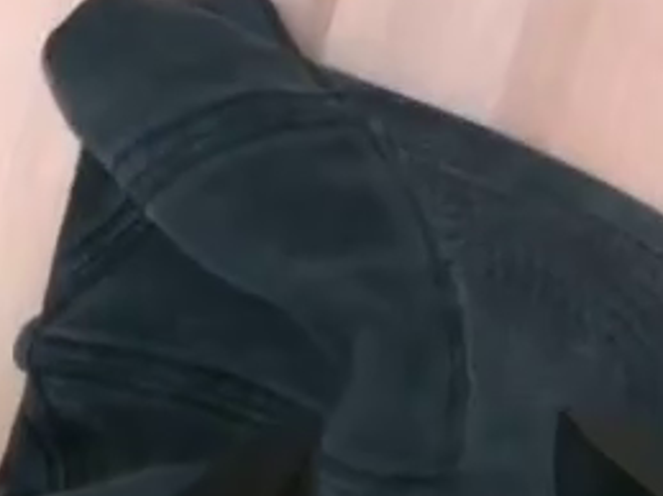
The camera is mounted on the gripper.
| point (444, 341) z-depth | 7.2 inches |
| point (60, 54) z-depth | 7.5 inches |
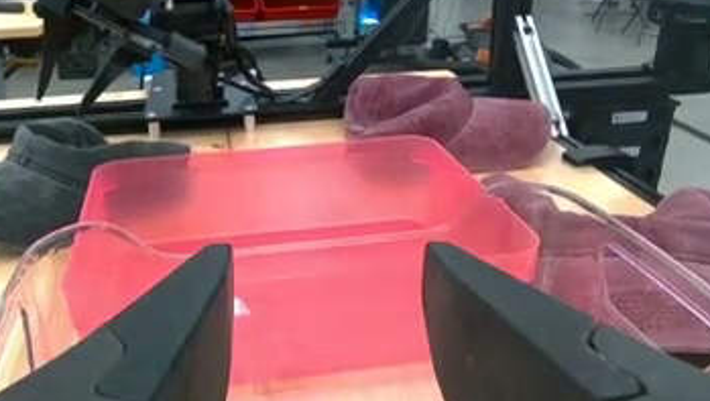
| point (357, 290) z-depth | 13.8 inches |
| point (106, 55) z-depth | 21.1 inches |
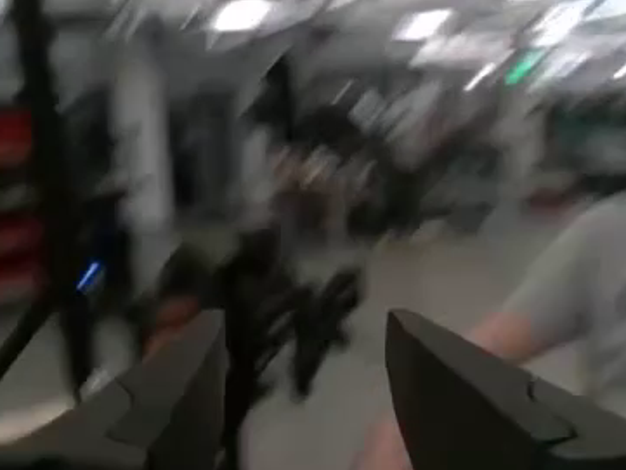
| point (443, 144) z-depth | 164.9 inches |
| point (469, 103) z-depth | 164.8 inches |
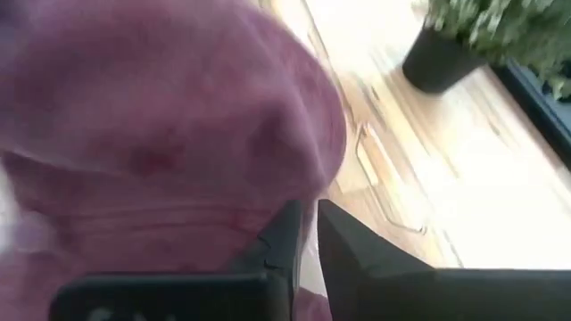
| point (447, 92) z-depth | 14.3 inches |
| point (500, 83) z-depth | 15.5 inches |
